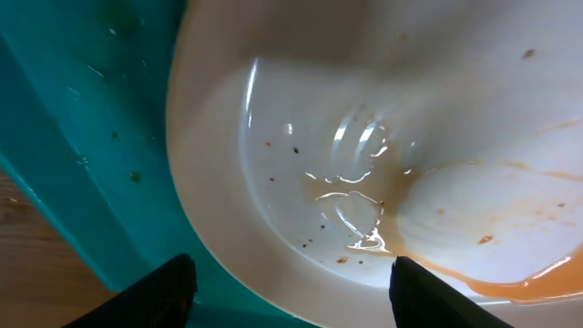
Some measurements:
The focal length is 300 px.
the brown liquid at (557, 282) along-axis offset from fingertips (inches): 0.7
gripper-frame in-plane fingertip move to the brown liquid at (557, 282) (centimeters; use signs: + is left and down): (-11.1, 2.5)
